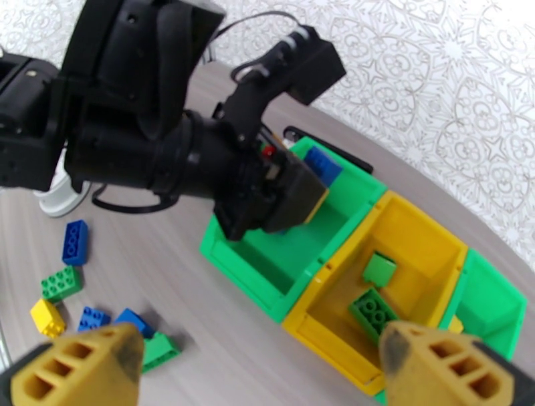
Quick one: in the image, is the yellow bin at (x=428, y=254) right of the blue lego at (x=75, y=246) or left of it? right
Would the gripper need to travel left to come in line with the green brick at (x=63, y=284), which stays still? Yes
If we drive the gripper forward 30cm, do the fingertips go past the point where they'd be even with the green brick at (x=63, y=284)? Yes
